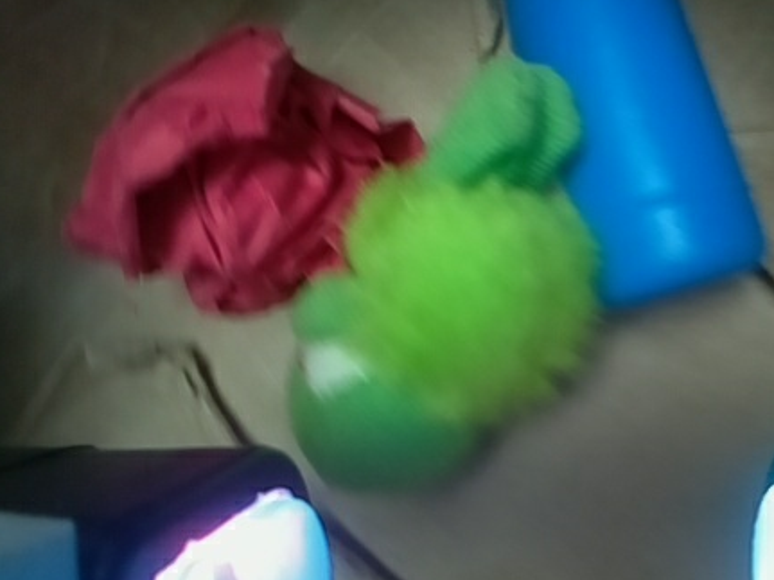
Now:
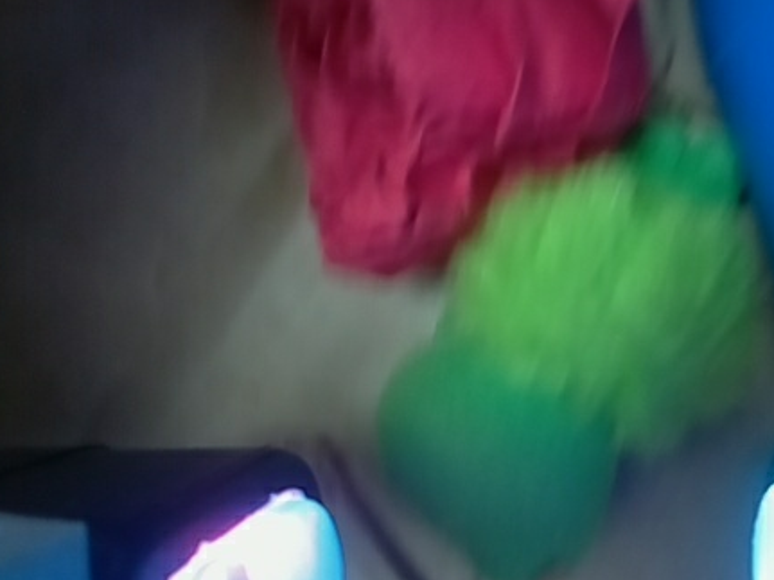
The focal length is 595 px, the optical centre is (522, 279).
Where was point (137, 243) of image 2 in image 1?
[38, 164]
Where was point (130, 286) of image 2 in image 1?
[28, 202]
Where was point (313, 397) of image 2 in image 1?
[183, 306]
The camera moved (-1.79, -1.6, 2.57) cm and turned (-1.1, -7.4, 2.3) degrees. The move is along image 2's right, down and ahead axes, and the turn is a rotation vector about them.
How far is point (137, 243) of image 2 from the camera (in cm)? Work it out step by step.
Same point in image 1: (38, 164)
Lens distortion: too large to triangulate
Estimated depth ≈ 10.1 cm
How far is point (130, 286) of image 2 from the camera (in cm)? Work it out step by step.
Same point in image 1: (28, 202)
Lens distortion: too large to triangulate
Estimated depth ≈ 10.4 cm
